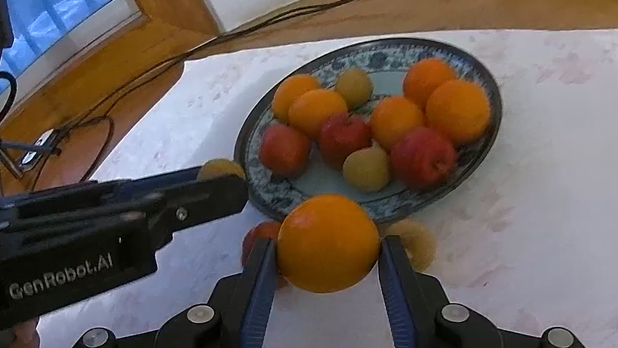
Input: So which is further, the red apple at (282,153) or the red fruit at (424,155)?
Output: the red apple
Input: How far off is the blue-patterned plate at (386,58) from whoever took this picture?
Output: 27.6 cm
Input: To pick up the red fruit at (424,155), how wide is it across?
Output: 3.0 cm
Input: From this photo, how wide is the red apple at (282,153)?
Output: 2.9 cm
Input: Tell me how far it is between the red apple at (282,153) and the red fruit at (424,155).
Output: 8.3 cm
